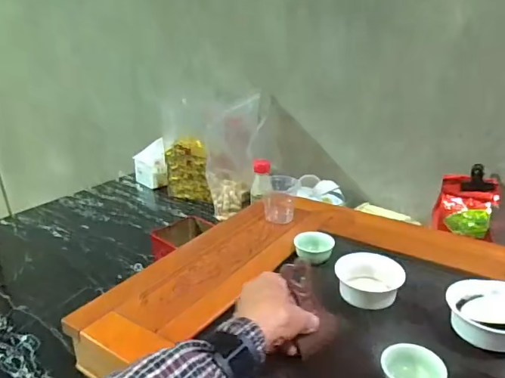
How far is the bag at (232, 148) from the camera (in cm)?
95.1
